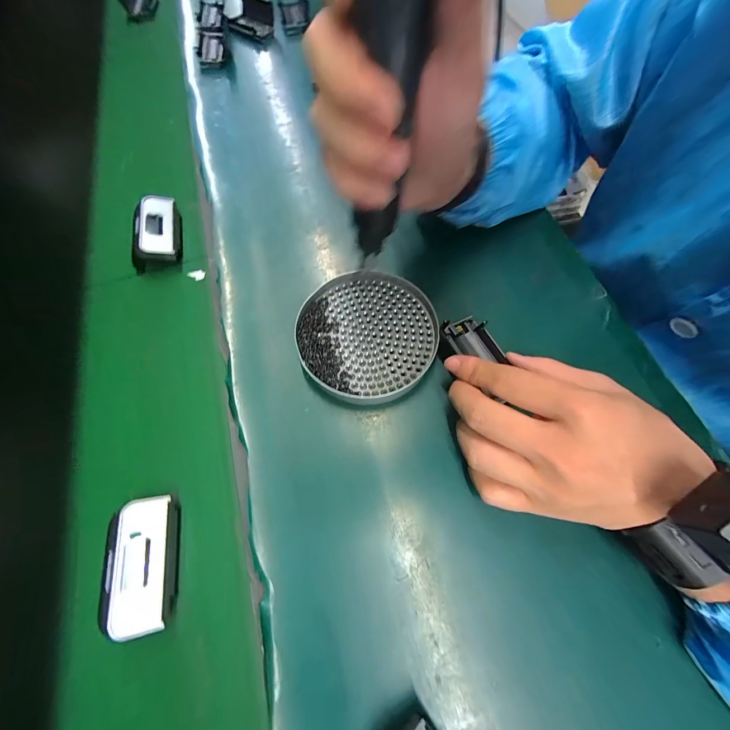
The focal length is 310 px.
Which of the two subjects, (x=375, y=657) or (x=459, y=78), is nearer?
(x=459, y=78)

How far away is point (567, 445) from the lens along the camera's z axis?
16.7 centimetres

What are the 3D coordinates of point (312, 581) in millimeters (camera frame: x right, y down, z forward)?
(-34, 140, 204)

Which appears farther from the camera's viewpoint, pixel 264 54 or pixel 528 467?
pixel 264 54

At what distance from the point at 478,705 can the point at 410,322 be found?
0.249 meters

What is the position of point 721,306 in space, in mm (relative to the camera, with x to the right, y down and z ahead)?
(246, -41, 217)

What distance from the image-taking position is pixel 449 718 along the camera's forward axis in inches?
7.02

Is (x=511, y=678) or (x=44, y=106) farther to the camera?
(x=44, y=106)

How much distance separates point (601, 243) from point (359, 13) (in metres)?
0.302

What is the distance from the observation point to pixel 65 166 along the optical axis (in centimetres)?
76.4

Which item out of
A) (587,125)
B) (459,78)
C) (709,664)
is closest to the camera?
(459,78)

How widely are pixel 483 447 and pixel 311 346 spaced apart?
147 millimetres

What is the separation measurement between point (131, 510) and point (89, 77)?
1.141 meters

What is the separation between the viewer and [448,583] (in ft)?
0.661

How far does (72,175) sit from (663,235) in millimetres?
1166

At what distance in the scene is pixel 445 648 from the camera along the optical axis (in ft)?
0.624

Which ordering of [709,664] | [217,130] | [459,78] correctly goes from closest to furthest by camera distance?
[459,78], [709,664], [217,130]

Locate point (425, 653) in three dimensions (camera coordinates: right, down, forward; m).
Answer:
(0.036, 0.174, 0.190)

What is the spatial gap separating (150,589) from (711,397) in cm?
44.0

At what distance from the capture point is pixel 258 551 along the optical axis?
0.208 m

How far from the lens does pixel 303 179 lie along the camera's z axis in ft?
1.160

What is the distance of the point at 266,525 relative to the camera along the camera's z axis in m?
0.214

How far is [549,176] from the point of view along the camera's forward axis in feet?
0.979
